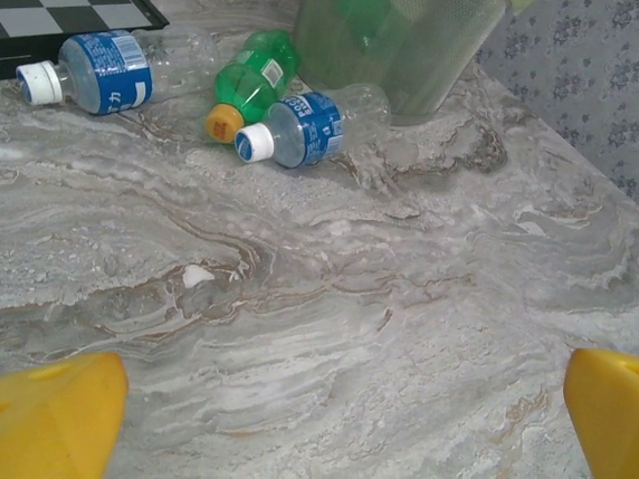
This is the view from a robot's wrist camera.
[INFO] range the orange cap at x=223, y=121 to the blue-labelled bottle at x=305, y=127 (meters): 0.07
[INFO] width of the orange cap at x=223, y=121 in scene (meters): 0.03
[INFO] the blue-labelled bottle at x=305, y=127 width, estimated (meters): 0.06
